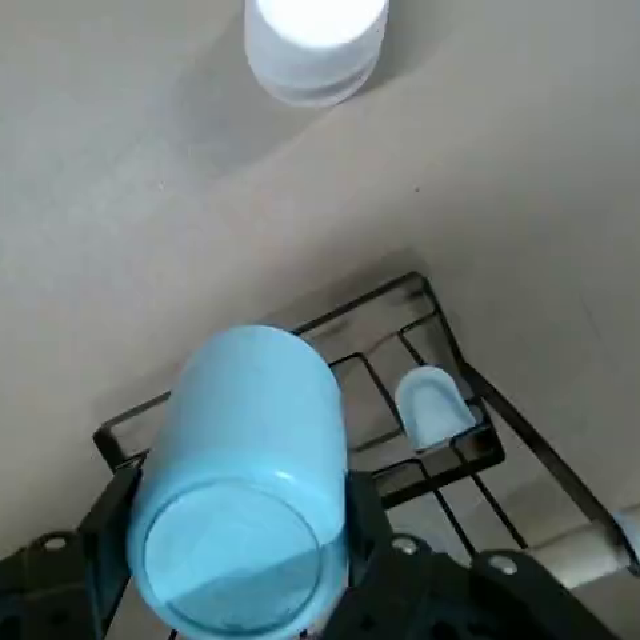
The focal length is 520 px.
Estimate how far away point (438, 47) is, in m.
0.280
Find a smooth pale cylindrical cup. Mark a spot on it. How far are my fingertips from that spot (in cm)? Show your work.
Where the fingertips would meet: pixel (246, 495), depth ~ 15.6 cm
Smooth pale cylindrical cup: pixel (238, 543), depth ~ 11.7 cm
Ahead = object depth - fingertip depth = 11.7 - 15.6 = -3.9 cm
Right of the fingertips ~ 0.0 cm
Down from the fingertips ~ -0.2 cm
Total distance = sqrt(ahead**2 + right**2 + down**2) = sqrt((-3.9)**2 + 0.0**2 + (-0.2)**2) = 3.9 cm
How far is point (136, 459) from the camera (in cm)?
33.7
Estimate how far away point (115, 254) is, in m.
0.310
